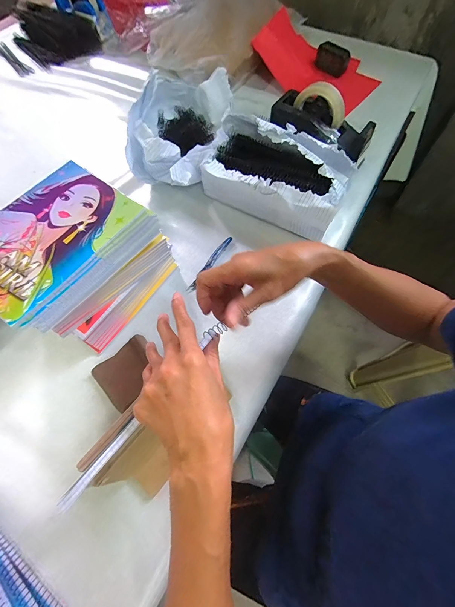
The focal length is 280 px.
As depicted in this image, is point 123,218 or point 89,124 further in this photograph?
point 89,124

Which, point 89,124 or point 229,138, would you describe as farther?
point 89,124

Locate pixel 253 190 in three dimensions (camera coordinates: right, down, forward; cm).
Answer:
(4.4, -19.2, 47.1)

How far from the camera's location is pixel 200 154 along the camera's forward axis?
55.1cm

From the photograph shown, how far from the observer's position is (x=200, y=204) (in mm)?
567

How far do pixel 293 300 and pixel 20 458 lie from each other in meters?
0.454

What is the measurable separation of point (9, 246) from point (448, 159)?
4.538 feet

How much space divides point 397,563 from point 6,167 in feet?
3.016

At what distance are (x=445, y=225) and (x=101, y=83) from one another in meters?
1.467

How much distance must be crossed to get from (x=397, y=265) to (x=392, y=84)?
97.5cm

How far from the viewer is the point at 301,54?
0.773 metres

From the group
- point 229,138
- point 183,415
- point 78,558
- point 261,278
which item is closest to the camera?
point 183,415

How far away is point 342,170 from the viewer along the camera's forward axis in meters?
0.488

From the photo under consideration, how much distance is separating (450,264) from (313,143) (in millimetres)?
1445

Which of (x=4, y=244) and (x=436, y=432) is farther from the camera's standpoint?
(x=4, y=244)

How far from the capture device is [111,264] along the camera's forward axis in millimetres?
352

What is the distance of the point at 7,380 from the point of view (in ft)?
1.418

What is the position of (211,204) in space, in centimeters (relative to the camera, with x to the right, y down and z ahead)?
(-3.3, -20.0, 56.3)

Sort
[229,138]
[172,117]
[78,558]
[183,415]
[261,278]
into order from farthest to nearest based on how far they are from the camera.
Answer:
[172,117] → [229,138] → [78,558] → [261,278] → [183,415]

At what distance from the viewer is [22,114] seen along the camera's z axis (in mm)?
718

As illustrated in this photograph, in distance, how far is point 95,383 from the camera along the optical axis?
0.414 meters

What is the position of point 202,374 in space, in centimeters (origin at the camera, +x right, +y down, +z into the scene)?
(-2.1, 5.9, 22.9)

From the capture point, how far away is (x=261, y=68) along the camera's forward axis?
72.9cm
